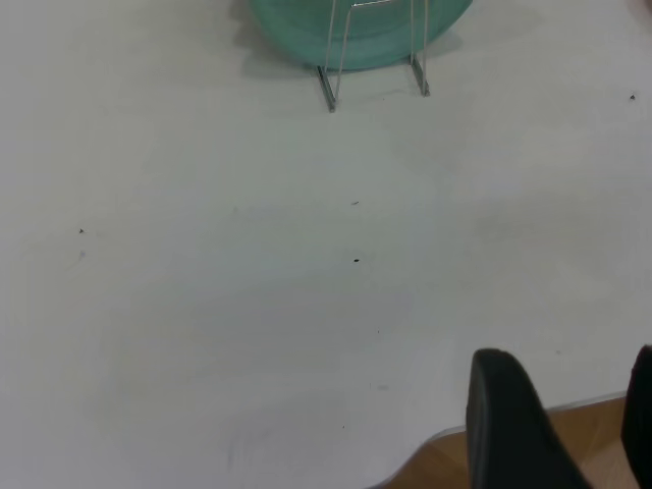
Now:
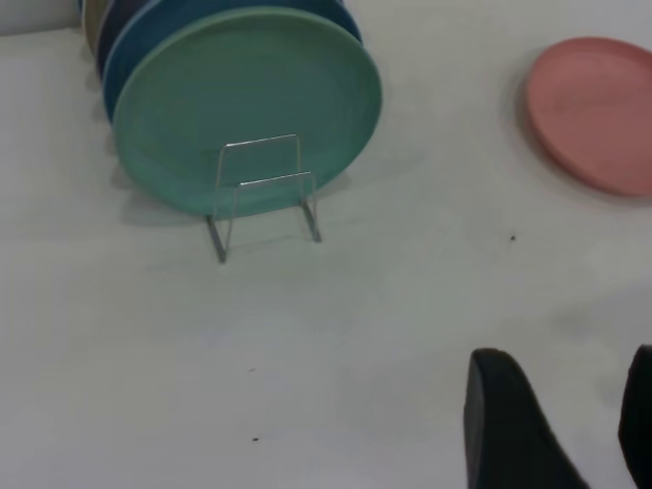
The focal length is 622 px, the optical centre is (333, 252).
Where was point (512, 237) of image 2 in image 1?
[632, 97]
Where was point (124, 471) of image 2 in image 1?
[239, 276]
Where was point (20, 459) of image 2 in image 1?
[149, 260]
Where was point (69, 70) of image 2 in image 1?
out of view
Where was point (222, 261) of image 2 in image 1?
[332, 110]
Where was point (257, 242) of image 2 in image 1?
[365, 95]
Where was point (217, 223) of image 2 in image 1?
[328, 77]
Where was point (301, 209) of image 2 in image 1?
[410, 66]
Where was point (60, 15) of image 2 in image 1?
out of view
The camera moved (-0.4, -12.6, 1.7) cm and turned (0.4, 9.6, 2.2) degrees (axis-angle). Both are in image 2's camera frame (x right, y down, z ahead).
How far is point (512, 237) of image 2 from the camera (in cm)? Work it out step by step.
Match in image 1: (632, 97)
Lens distortion: small
Without the rotation = (632, 97) rotated by (-0.4, -9.6, -2.2) degrees = (506, 102)
Shift in y = 102 - 237 = -135 px
Pixels from centre = 102 - 252 = -150 px
Depth = (focal length · move down - pixels from centre · move ahead) / shift = (622 · (-12.6) - (-150) · 1.7) / (-135) = (-7837.2 - (-255)) / (-135) = -7582.2 / (-135) = 56.2 cm
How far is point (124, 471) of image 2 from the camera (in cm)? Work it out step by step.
Match in image 1: (239, 276)
Lens distortion: small
Without the rotation = (239, 276) rotated by (-0.4, -9.6, -2.2) degrees = (130, 287)
Shift in y = 287 - 471 = -184 px
Pixels from centre = 287 - 252 = 35 px
Depth = (focal length · move down - pixels from centre · move ahead) / shift = (622 · (-12.6) - 35 · 1.7) / (-184) = (-7837.2 - 59.5) / (-184) = -7896.7 / (-184) = 42.9 cm
